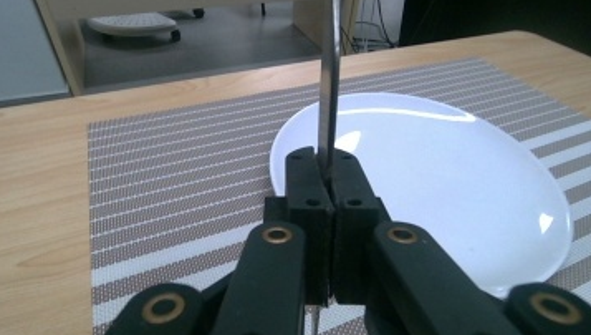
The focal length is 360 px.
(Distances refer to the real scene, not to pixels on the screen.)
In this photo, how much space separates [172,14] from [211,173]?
2.08m

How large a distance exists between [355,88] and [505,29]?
4.203ft

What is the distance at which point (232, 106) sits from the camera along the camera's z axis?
331mm

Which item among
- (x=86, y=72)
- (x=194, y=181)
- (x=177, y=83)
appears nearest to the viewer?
(x=194, y=181)

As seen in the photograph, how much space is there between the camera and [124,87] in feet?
4.70

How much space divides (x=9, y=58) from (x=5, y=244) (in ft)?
4.12

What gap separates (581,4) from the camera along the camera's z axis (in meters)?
1.08

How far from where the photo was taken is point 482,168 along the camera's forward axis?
283 millimetres

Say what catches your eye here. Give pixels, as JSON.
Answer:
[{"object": "knife", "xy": [330, 58]}]

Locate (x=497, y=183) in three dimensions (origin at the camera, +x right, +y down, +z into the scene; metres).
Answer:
(0.150, 0.012, 0.272)

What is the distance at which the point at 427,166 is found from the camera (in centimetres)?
28.1

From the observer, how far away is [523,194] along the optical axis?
25.8 centimetres

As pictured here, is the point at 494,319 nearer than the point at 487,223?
Yes

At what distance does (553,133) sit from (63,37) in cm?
145.4

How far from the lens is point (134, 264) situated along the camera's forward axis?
20.3 cm

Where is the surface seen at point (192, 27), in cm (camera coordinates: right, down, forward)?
(-56.6, -77.1, 193.2)

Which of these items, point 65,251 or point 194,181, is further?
point 194,181

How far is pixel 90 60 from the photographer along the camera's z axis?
158.5 centimetres
